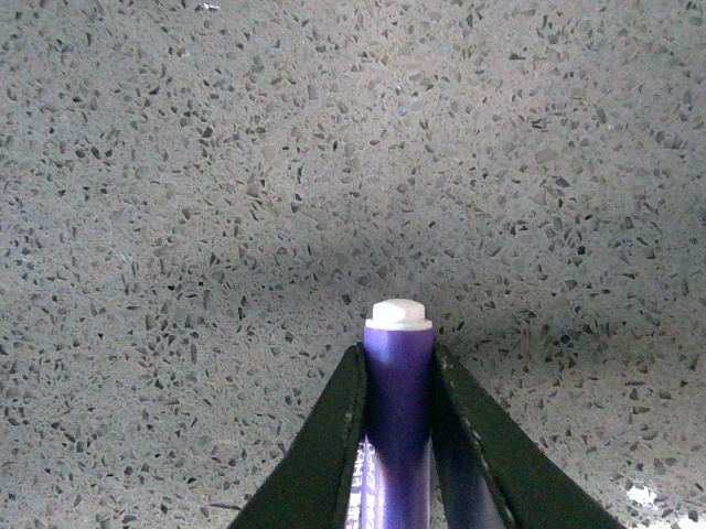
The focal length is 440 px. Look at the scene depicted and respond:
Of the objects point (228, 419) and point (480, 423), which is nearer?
point (480, 423)

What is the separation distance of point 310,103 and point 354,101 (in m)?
0.01

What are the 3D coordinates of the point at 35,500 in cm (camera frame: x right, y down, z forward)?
(-8.4, 6.1, 11.6)

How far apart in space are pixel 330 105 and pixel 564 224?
0.06 meters

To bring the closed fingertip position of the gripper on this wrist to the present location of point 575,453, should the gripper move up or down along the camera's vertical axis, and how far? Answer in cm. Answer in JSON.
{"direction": "down", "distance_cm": 2.3}

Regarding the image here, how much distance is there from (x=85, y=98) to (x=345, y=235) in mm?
77

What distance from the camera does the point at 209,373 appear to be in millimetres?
113

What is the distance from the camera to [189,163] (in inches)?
4.41

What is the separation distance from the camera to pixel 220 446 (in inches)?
4.41

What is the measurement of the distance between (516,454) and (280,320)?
64 millimetres

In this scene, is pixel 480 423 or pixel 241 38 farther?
pixel 241 38

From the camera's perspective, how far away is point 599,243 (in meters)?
0.10

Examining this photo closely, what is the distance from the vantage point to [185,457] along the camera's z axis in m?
0.11

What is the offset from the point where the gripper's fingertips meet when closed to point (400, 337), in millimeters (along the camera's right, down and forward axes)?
(1, -7, -8)

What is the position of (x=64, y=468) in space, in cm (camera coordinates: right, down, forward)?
(-7.6, 5.2, 11.6)

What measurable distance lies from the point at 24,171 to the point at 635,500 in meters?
0.17

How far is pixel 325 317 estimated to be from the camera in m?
0.11

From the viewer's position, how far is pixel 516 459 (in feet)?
0.21

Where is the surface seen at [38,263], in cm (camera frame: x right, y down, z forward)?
(-8.4, -0.2, 11.6)

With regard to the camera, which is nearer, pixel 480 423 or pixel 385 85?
pixel 480 423

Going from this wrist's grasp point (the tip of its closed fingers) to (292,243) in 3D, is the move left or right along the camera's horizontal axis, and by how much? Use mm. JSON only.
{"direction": "left", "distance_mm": 24}

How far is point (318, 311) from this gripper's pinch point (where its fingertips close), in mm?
22

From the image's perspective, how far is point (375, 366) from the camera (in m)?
0.10

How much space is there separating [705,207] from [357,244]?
0.08 meters

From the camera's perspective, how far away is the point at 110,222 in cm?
11.4
